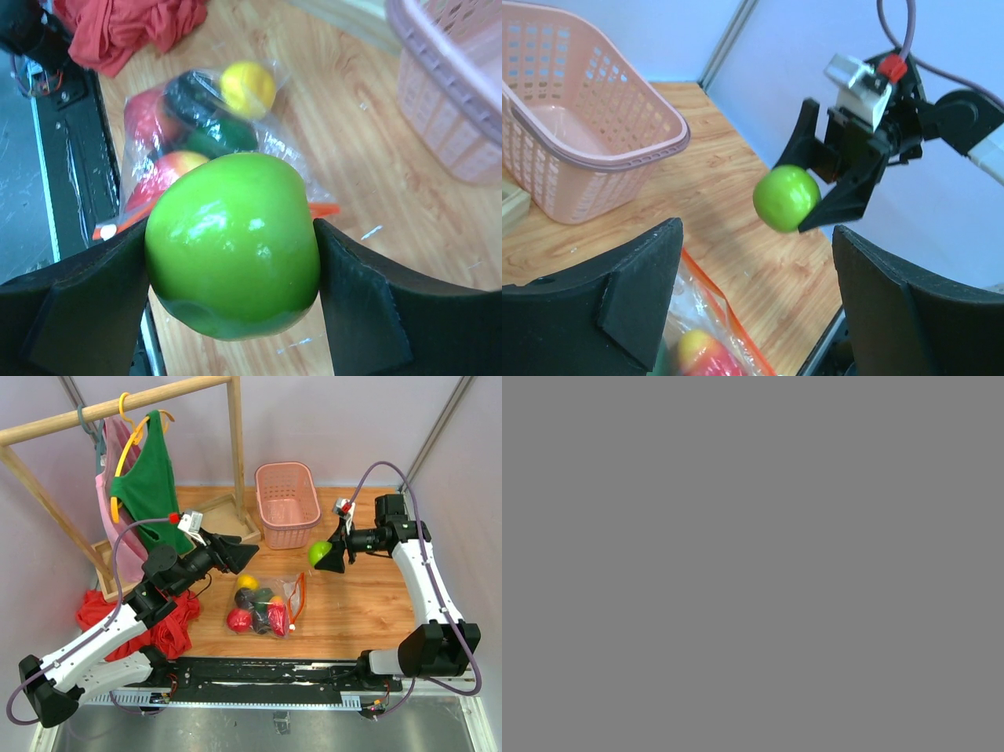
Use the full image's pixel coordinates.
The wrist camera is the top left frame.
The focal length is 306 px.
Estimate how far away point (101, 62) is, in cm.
49.4
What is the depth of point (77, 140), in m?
0.503
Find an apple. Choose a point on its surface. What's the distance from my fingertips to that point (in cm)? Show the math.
Where the fingertips would meet: at (235, 226), depth ≈ 14.9 cm
Apple: at (231, 243), depth ≈ 10.0 cm
Ahead = object depth - fingertip depth = 10.0 - 14.9 = -4.9 cm
Right of the fingertips ≈ 0.1 cm
Down from the fingertips ≈ -0.1 cm
Total distance = √(ahead² + right² + down²) = √((-4.9)² + 0.1² + (-0.1)²) = 4.9 cm
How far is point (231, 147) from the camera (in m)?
0.351
